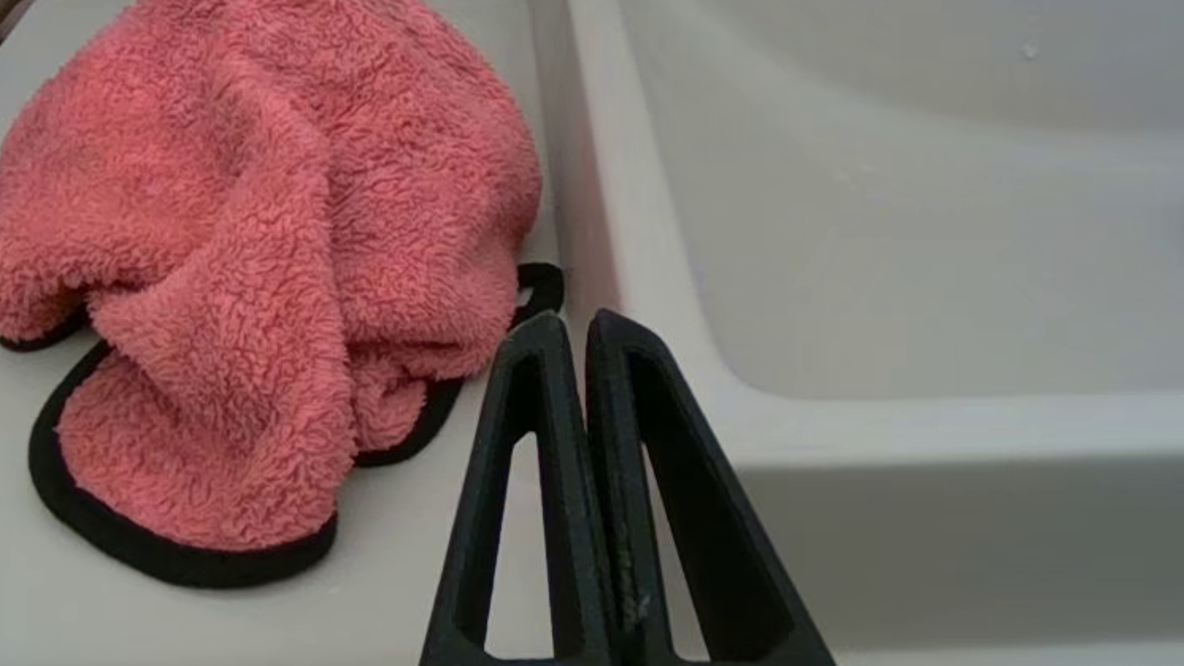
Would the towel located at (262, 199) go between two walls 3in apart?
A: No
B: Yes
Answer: A: No
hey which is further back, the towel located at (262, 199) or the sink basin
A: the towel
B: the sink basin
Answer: B: the sink basin
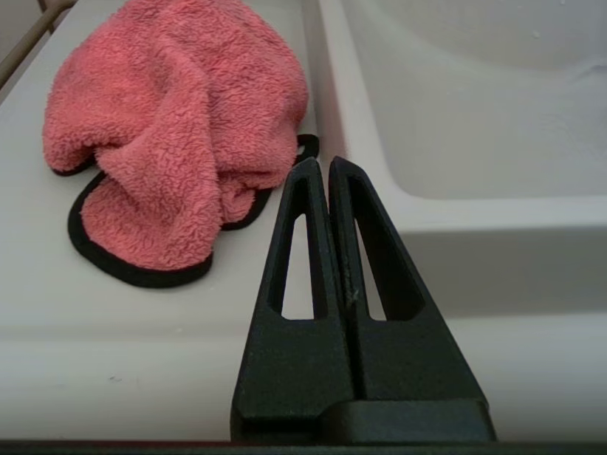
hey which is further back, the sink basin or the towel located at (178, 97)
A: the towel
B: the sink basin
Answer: B: the sink basin
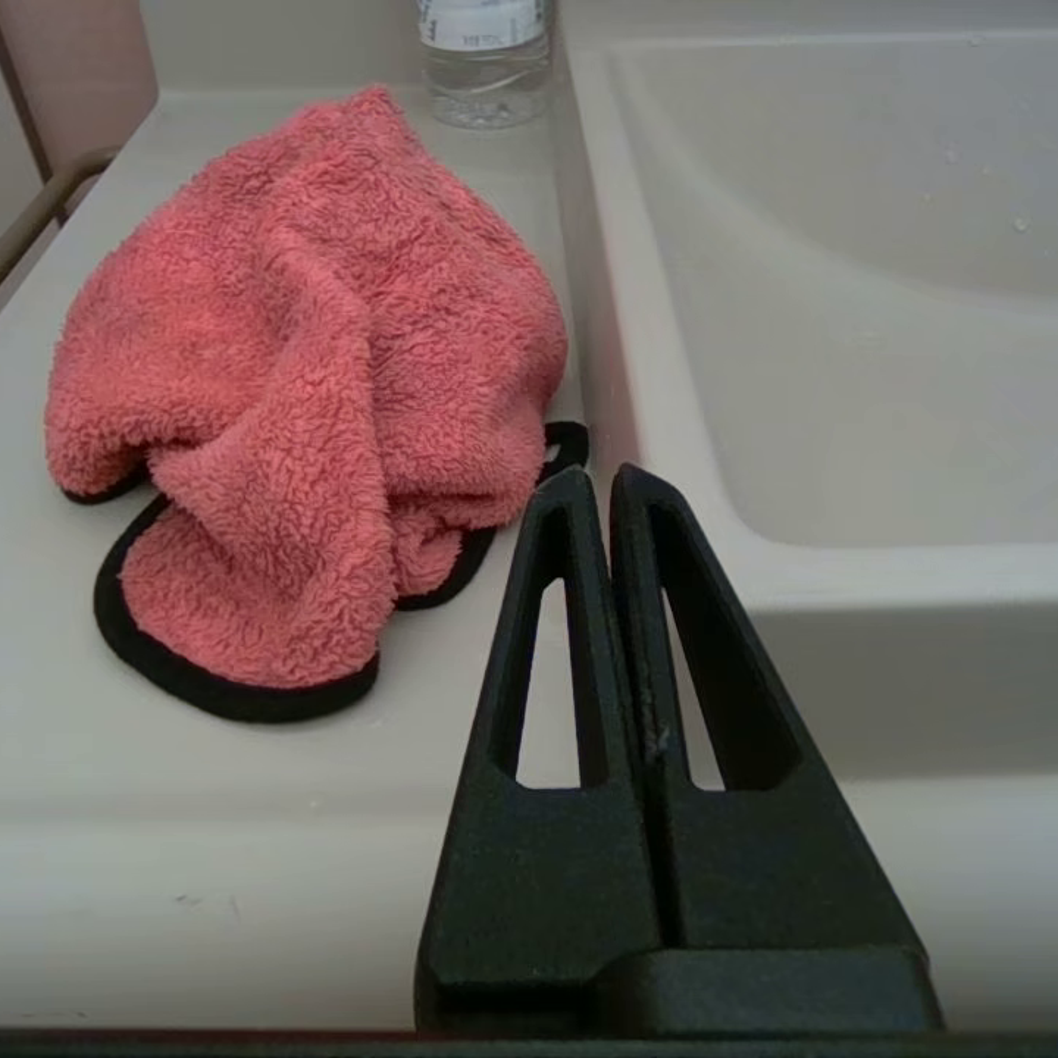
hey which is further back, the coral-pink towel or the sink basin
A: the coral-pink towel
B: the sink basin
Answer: B: the sink basin
